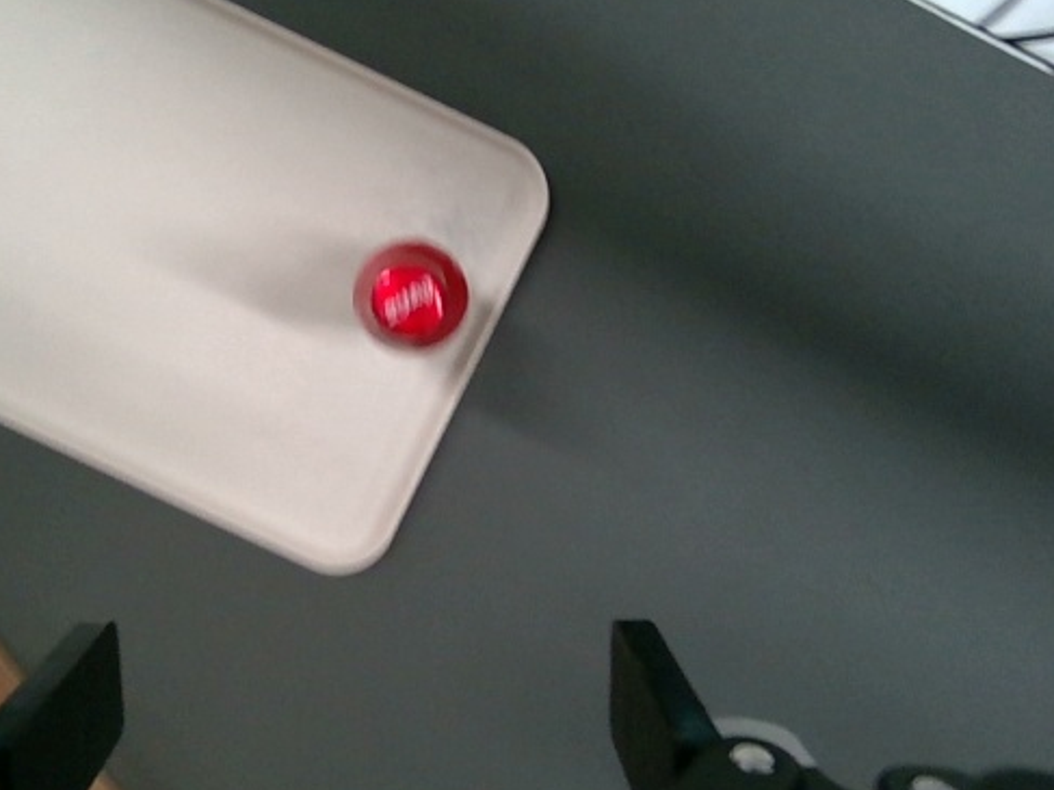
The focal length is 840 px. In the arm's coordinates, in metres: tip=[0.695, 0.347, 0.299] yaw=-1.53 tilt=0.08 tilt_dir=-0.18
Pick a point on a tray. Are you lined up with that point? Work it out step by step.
Tray: at (74, 200)
Spot straight below the gripper: (386, 412)
Gap right in the image ≈ -0.174 m
Gap up in the image ≈ 0.126 m
Image right, in the arm's axes = (cos(yaw), sin(yaw)) = (cos(-1.53), sin(-1.53)) = (0.041, -0.999)
Image up, in the arm's axes = (-sin(yaw), cos(yaw)) = (0.999, 0.041)
Move = gap right * image right + gap up * image up = -0.174 * (0.041, -0.999) + 0.126 * (0.999, 0.041) = (0.119, 0.179) m
New position = tip + move = (0.695, 0.347) + (0.119, 0.179) = (0.814, 0.526) m
Length of the move = sqrt(0.119^2 + 0.179^2) = 0.215 m
Lined up (within 0.02 m)? 0.215 >= 0.02, so no
